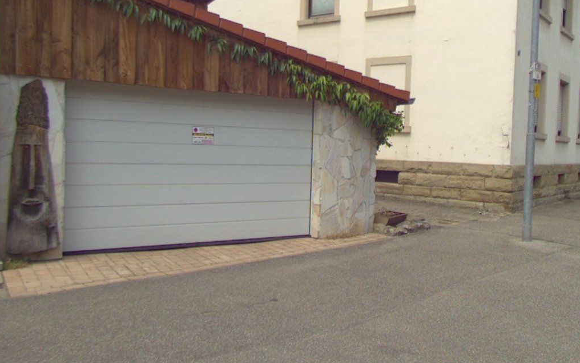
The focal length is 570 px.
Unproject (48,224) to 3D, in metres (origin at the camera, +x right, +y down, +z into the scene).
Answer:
(-2.63, 0.45, 6.40)

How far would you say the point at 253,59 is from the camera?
754 centimetres

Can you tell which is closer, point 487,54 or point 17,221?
point 17,221

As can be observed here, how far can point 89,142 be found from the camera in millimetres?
6876

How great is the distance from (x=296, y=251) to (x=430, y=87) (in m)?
7.59

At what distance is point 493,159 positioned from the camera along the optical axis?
12662 millimetres

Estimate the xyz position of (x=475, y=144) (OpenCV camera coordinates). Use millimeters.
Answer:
(4331, -815, 12934)

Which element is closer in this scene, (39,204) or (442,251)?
(39,204)

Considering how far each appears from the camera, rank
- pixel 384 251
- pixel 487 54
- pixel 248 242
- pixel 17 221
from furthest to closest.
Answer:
1. pixel 487 54
2. pixel 248 242
3. pixel 384 251
4. pixel 17 221

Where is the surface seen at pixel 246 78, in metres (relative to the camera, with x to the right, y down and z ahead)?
(-0.57, -1.31, 7.54)

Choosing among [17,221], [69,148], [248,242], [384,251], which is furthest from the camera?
[248,242]

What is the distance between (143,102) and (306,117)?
240 cm

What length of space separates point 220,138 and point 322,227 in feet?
6.53

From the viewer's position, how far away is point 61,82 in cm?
647

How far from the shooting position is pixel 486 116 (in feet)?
41.8

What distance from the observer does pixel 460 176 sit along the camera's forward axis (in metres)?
13.1

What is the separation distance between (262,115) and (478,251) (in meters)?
3.49

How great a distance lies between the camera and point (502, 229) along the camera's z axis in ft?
31.7

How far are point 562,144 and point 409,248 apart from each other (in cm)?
1024

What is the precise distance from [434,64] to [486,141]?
7.34 ft

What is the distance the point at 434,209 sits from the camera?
41.3ft

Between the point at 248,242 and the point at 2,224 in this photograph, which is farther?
the point at 248,242

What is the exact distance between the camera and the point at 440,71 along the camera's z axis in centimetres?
1337
